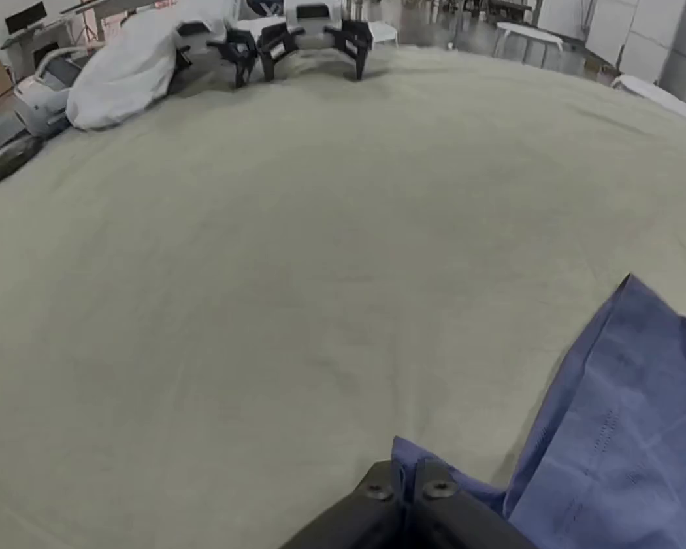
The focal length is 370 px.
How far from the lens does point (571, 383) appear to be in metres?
0.128

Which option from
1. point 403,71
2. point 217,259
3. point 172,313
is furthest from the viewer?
point 403,71

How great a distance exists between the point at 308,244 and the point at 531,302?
124 millimetres

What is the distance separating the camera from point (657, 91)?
2.618 ft

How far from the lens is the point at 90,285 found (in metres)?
0.193

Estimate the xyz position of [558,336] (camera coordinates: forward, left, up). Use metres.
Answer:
(0.154, -0.103, -0.029)

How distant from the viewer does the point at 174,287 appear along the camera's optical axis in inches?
7.40

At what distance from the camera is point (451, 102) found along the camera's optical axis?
1.234 ft

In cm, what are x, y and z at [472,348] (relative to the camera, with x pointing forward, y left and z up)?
(15.4, -5.6, -3.2)

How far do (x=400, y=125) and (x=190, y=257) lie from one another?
22.3cm

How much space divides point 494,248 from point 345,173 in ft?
0.393

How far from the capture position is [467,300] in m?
0.173

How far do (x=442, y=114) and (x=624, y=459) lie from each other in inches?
13.53

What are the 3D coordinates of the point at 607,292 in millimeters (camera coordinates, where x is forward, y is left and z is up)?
(172, -149, -8)

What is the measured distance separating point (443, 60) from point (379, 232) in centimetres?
47.6

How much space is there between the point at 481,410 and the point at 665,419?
0.266ft

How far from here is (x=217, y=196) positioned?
24.8 cm

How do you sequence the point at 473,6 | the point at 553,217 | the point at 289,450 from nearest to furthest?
1. the point at 289,450
2. the point at 553,217
3. the point at 473,6

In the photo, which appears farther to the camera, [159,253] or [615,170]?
[615,170]

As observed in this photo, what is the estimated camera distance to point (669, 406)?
0.345ft

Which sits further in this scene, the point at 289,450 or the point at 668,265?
the point at 668,265

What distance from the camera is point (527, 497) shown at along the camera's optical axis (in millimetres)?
91

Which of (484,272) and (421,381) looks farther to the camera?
(484,272)
